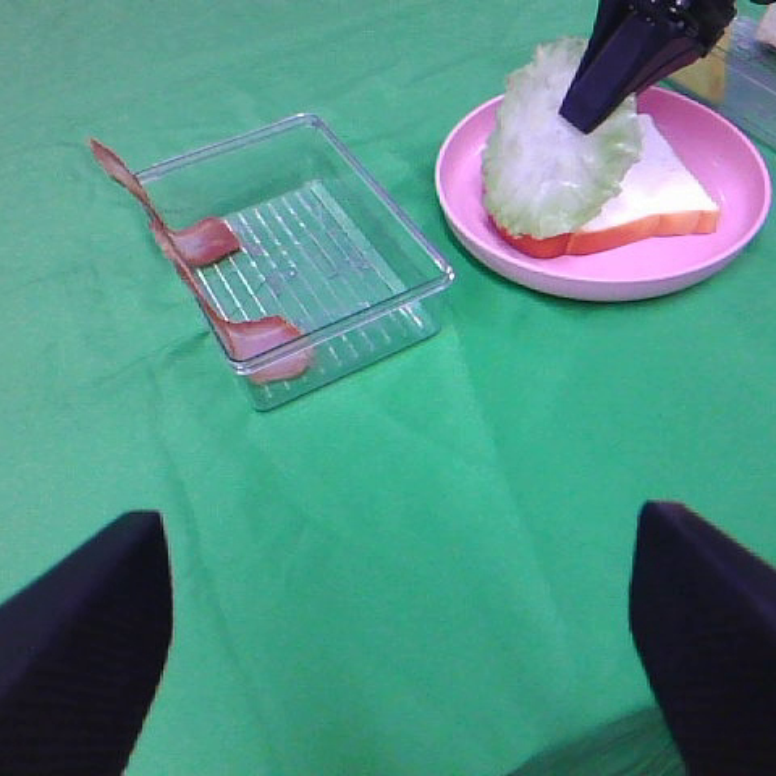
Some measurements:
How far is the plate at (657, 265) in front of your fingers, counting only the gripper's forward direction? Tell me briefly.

Around 38.0 centimeters to go.

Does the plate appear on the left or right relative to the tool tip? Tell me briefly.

Hmm, right.

